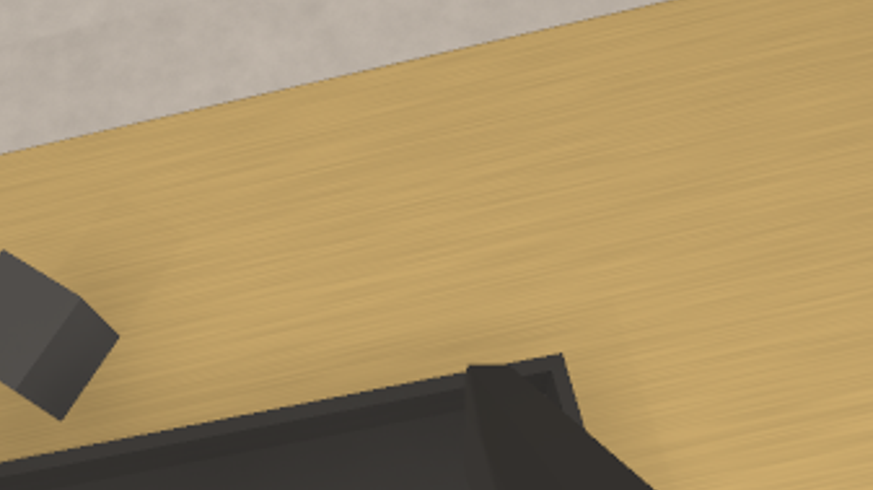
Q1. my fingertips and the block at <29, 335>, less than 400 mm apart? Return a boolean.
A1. true

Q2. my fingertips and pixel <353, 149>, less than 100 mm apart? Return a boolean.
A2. false

